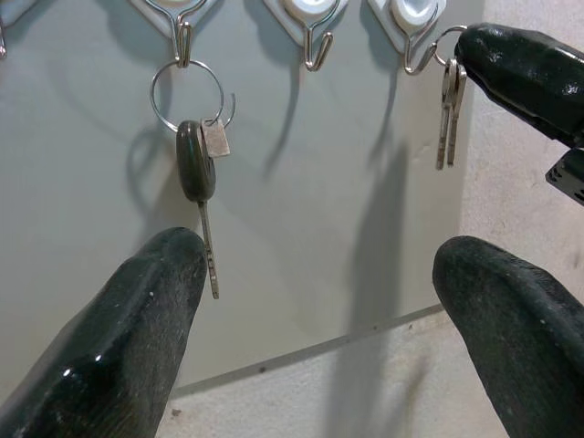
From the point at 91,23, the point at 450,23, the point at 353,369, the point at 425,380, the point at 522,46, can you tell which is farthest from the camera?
the point at 425,380

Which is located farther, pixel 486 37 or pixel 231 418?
pixel 231 418

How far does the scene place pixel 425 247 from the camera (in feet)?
0.820

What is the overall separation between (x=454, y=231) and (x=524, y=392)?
0.206 meters

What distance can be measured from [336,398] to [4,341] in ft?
0.644

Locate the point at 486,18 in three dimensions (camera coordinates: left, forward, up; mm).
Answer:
(-113, 217, 117)

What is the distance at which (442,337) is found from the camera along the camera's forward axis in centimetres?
29.0

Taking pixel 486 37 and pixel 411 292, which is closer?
pixel 486 37

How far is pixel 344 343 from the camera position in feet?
0.801

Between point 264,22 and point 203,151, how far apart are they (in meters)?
0.068

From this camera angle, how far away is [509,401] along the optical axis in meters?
0.072

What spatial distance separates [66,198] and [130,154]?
0.031 m

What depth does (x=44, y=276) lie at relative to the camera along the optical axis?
0.498ft

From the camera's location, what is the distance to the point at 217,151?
0.146 metres

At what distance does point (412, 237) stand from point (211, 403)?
0.520 ft

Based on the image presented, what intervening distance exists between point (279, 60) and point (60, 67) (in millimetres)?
88

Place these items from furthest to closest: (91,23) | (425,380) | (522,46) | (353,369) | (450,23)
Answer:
(425,380) > (353,369) > (450,23) > (522,46) > (91,23)

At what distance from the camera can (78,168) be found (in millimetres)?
147

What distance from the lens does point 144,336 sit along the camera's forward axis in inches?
2.51

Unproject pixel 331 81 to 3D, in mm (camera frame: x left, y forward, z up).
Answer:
(-18, 185, 68)

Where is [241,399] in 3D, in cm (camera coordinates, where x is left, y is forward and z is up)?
(3.2, 22.0, -10.7)

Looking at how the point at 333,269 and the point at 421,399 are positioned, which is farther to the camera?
the point at 421,399

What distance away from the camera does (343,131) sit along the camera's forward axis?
0.643ft
